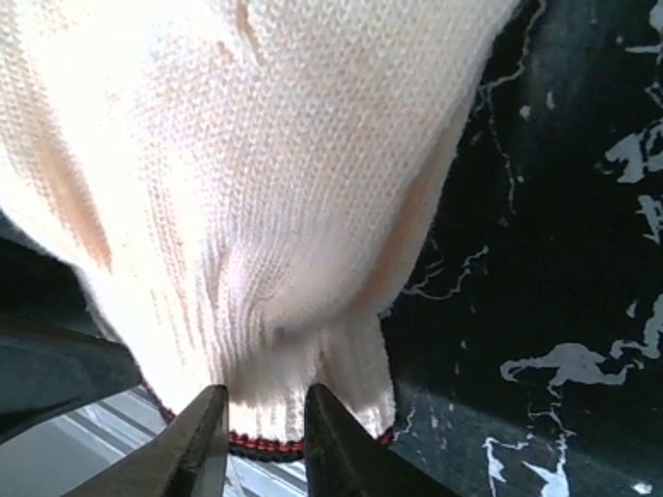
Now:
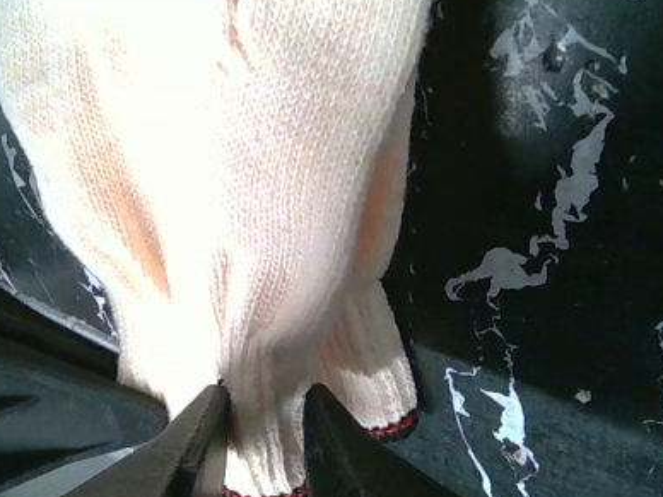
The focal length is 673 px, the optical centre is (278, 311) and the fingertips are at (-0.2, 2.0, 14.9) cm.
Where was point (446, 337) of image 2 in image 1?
[492, 409]
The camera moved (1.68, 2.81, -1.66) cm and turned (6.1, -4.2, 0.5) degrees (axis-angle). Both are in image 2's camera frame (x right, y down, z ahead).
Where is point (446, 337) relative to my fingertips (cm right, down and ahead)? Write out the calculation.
Same point in image 1: (492, 409)
Lens distortion: small
Without the rotation = (492, 409) rotated by (-6.1, 4.2, -0.5) degrees = (554, 485)
Shift in y = 485 − 337 = 148 px
Pixels from centre = 485 − 311 = 174 px
Depth = (focal length × move down − pixels from centre × move ahead) / shift = (673 × 2.81 − 174 × (-1.66)) / 148 = (1891.13 − (-288.84)) / 148 = 2179.97 / 148 = 14.7 cm
Right of the camera = (x − centre x) × depth / focal length = (446 − 278) × 14.7 / 673 = 3.7 cm
Down from the camera = (y − centre y) × depth / focal length = (337 − 311) × 14.7 / 673 = 0.6 cm
From the fingertips = (right, down, depth) − fingertips = (3.7, 0.6, 14.7) − (-0.2, 2.0, 14.9) = (3.9, -1.4, -0.2) cm
Between the fingers? maybe
